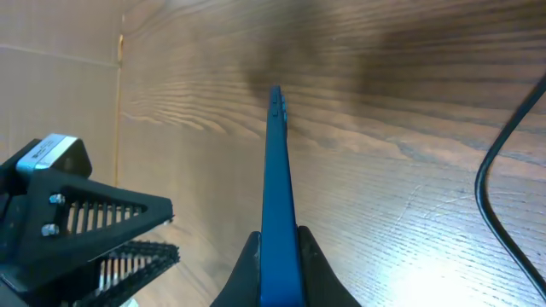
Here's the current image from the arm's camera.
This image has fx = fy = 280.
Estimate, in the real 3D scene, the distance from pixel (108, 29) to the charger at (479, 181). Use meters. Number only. 0.838
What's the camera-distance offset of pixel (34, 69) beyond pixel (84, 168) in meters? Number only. 0.400
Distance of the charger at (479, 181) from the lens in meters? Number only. 0.186
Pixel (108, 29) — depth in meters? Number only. 0.710
